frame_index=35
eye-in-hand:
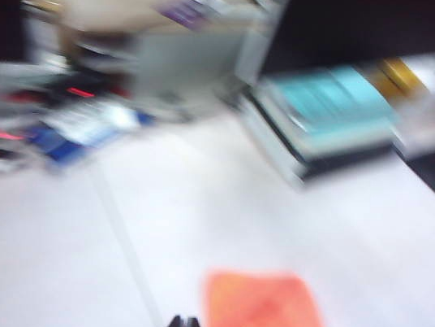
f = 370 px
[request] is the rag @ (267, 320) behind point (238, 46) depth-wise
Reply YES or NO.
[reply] NO
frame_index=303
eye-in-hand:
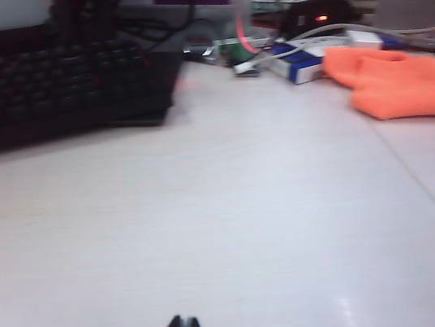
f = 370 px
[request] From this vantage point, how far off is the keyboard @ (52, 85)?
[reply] Around 39.6 cm
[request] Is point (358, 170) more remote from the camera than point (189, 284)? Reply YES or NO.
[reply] YES
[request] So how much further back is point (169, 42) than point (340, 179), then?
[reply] Around 23.8 cm
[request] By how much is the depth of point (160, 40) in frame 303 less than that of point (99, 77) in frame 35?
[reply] 8.8 cm
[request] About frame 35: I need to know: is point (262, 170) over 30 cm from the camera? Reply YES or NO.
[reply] YES
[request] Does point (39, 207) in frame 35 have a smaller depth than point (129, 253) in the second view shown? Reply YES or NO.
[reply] NO
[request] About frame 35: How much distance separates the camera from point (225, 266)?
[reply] Around 54.3 cm
